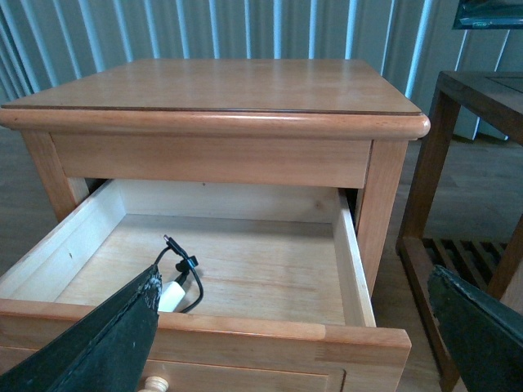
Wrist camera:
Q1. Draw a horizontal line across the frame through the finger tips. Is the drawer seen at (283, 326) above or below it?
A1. Below.

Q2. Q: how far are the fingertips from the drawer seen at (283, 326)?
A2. 5.5 in.

